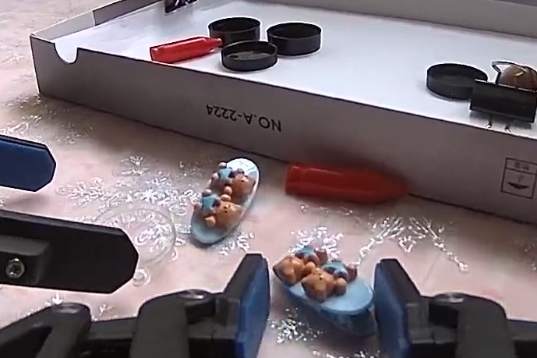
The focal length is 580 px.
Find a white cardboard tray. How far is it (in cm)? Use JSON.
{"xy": [394, 147], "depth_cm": 21.6}
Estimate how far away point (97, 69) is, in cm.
27.3
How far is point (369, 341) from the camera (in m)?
0.156
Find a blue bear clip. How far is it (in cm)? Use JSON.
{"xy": [224, 208], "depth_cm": 19.9}
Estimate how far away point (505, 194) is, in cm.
20.4
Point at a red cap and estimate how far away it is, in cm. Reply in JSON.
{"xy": [344, 184], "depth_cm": 21.8}
